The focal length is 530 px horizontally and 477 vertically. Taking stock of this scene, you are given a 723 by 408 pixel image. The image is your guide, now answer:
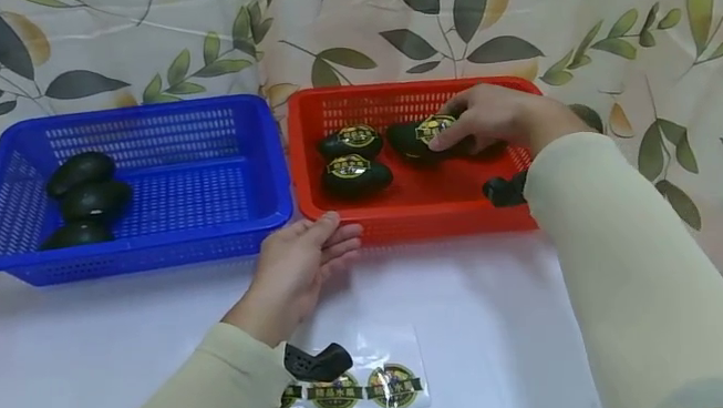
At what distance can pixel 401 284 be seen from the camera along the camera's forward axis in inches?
25.04

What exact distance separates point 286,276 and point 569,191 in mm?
248

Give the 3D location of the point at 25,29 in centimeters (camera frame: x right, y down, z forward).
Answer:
(-38.4, -22.2, 56.4)

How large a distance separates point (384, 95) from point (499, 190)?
28.7 centimetres

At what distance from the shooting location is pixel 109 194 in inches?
25.79

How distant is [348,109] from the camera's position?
752 mm

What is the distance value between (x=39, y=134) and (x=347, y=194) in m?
0.423

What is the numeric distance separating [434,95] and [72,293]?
1.809 ft

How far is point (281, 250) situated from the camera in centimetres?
49.8

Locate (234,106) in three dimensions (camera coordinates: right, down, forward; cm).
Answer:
(-17.6, -15.1, 71.7)

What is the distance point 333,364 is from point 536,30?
0.543 m

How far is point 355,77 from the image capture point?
730 mm

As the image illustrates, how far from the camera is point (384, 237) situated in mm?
685

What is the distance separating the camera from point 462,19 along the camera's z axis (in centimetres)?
68.3

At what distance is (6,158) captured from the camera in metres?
0.615

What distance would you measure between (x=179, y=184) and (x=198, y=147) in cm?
6.5

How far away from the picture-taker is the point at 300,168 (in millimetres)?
624

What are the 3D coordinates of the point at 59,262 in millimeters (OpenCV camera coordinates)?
(-314, 68, 531)
